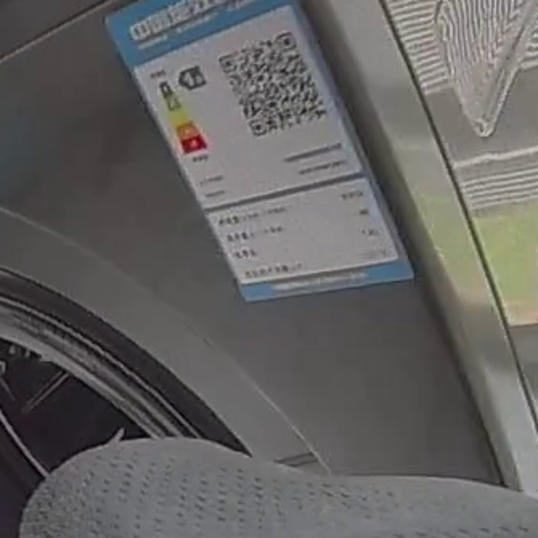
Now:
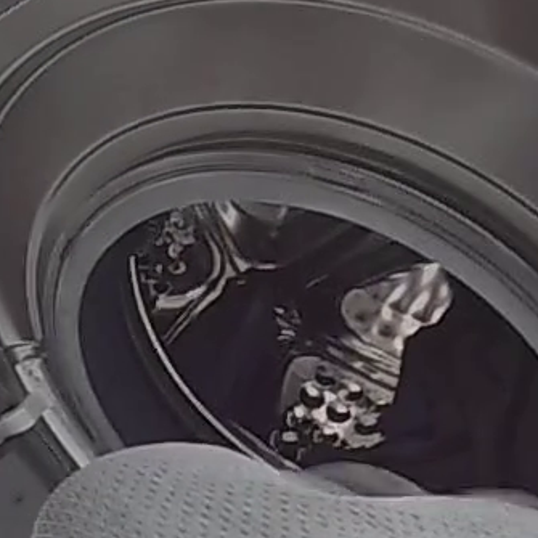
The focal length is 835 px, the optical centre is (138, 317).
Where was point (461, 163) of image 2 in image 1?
[107, 326]
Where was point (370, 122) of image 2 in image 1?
[43, 289]
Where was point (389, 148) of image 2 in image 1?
[59, 309]
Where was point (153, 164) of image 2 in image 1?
out of view
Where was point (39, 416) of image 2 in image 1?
out of view
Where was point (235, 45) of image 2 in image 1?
out of view
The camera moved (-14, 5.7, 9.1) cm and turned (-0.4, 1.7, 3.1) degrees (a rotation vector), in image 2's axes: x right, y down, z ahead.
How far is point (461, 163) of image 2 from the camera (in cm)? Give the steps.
Same point in image 1: (107, 326)
Lens distortion: too large to triangulate
Estimated depth ≈ 28.3 cm
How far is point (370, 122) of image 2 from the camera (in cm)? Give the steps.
Same point in image 1: (43, 289)
Lens distortion: too large to triangulate
Estimated depth ≈ 29.3 cm
